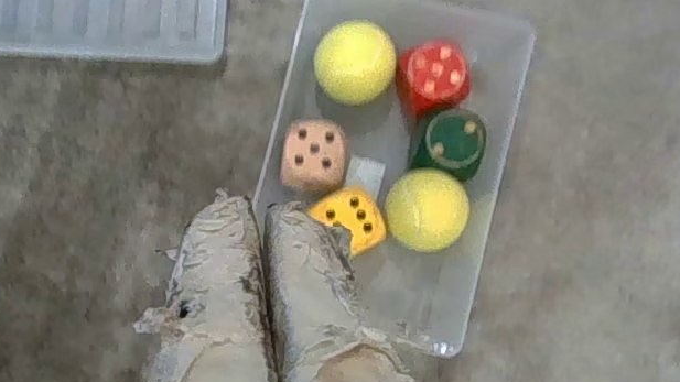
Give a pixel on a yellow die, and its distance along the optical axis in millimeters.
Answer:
[352, 218], 577 millimeters

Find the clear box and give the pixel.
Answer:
[430,299]

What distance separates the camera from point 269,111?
64.7 cm

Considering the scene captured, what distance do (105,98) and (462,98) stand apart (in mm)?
310

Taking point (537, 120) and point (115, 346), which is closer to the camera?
point (115, 346)

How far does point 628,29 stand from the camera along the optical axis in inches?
27.58

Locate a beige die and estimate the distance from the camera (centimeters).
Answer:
(313, 154), 58.7 centimeters

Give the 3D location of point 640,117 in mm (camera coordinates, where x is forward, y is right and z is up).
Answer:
(688, 255, 61)

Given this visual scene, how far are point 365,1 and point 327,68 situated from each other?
2.36 inches

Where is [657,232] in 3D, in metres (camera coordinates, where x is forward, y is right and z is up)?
(0.671, 0.266, -0.039)

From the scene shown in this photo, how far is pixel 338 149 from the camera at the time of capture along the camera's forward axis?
0.590 meters

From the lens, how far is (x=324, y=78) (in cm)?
60.5

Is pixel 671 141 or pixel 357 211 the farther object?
pixel 671 141

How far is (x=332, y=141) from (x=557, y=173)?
0.686 ft

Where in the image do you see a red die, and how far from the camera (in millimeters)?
(432, 73), 610 millimeters

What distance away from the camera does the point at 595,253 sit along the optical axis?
0.660 m

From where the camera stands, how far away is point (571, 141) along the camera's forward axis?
2.214 feet

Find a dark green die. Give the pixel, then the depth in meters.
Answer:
(449, 144), 0.598 meters

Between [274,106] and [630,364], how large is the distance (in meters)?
0.379

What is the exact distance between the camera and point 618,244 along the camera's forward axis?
66.4cm

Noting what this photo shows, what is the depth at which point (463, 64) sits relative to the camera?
0.615 m
